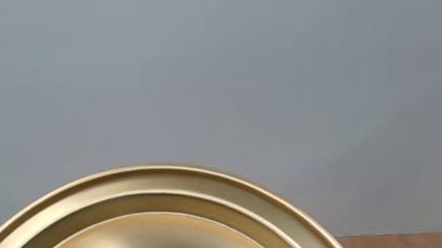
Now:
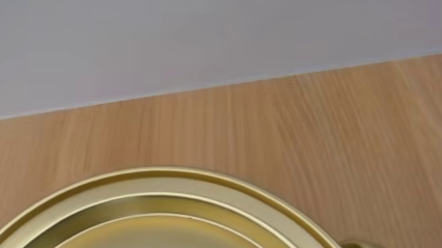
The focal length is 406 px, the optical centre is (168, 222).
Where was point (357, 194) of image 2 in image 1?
out of view
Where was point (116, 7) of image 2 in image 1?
hidden
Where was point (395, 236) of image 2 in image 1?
out of view
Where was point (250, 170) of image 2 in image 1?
out of view
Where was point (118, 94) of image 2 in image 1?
hidden
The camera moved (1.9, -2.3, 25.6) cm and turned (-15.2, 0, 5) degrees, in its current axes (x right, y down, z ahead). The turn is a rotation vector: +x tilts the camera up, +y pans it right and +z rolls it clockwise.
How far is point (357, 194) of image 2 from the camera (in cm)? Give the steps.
Same point in image 1: out of view, so can't triangulate
Depth by eye ≈ 26.6 cm
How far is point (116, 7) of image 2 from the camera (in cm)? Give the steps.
Same point in image 1: hidden, so can't triangulate
Depth by eye ≈ 28.2 cm
